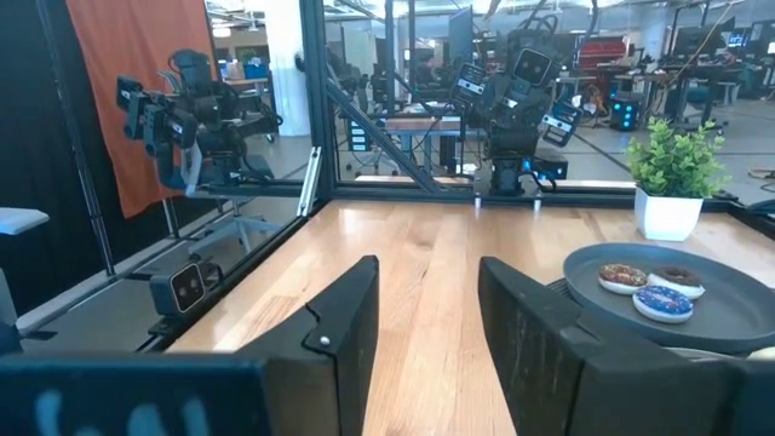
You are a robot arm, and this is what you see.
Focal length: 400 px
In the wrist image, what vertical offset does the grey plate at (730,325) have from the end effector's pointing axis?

down: 17.3 centimeters

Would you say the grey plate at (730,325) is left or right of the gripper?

right

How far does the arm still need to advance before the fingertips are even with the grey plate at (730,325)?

22.2 centimeters

